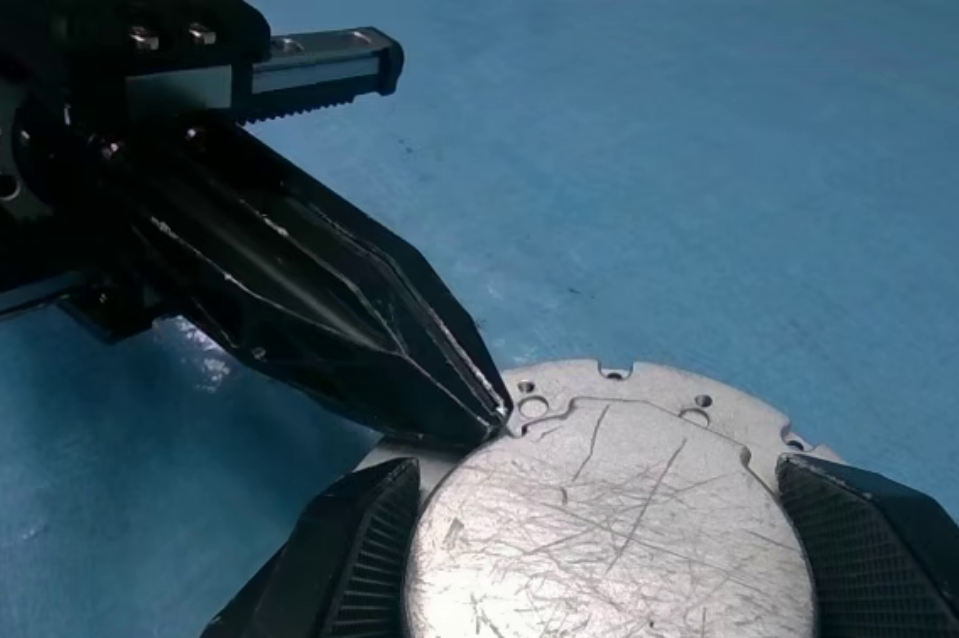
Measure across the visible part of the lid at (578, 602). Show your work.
Real size: about 5.1 cm
Opposite edges: (404, 602), (811, 602)
Apparent size = 811 - 404 = 407 px
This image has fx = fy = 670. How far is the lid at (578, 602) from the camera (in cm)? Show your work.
Depth = focal length * real size / apparent size = 670 * 5.1 / 407 = 8.4 cm
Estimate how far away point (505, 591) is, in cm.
8.4
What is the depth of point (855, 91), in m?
0.305
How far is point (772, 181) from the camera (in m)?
0.252
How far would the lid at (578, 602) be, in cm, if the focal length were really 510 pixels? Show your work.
Depth = focal length * real size / apparent size = 510 * 5.1 / 407 = 6.4 cm
